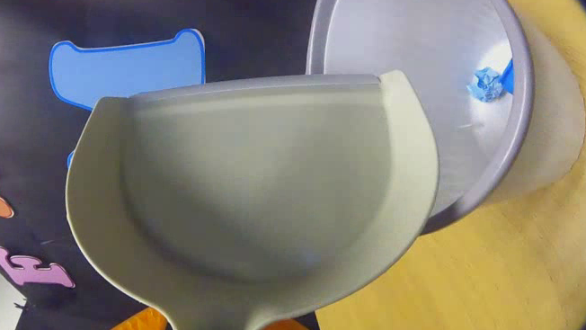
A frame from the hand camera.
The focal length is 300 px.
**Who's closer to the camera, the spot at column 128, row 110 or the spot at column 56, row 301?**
spot at column 128, row 110

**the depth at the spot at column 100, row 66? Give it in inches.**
17.7

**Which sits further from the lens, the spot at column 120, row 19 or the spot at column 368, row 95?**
spot at column 120, row 19

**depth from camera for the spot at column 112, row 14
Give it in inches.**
16.0

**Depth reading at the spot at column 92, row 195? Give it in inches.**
5.3

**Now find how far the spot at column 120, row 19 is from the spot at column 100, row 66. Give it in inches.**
4.7

